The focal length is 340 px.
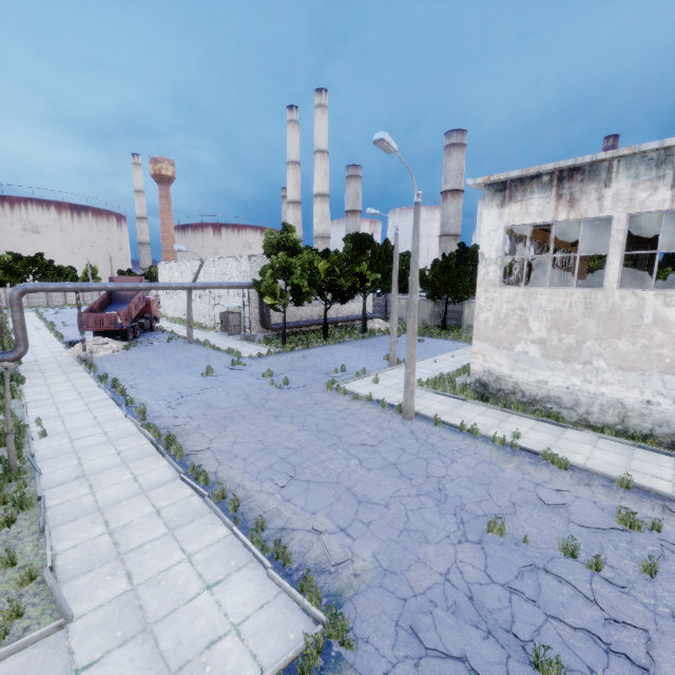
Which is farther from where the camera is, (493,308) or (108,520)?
(493,308)

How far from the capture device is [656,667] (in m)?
5.05

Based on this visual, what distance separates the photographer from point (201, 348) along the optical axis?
27.9 metres

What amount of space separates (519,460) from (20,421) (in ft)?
58.1

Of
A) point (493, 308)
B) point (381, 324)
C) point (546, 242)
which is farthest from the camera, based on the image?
point (381, 324)

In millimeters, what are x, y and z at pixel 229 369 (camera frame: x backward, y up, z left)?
(-21484, -2048, 6882)

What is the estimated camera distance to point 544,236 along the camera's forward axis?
2098 centimetres

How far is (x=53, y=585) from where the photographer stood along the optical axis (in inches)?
244

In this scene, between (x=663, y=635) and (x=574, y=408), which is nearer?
(x=663, y=635)

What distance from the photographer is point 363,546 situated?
289 inches

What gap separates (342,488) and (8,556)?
7174mm

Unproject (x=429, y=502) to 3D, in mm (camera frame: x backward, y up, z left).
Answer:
(-8797, -4302, -2405)

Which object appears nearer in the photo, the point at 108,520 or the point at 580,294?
the point at 108,520

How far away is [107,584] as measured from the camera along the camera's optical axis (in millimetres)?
6395

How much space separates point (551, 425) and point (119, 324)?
32175 mm

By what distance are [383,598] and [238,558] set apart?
3015 millimetres

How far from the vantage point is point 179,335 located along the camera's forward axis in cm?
3250

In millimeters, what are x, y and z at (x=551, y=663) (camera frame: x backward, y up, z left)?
(-4891, -4730, -3095)

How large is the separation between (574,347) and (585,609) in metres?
9.93

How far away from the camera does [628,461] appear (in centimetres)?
1084

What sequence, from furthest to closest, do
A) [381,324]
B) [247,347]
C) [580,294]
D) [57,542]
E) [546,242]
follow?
[381,324]
[247,347]
[546,242]
[580,294]
[57,542]

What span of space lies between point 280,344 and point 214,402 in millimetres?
14226

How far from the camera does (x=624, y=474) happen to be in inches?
370
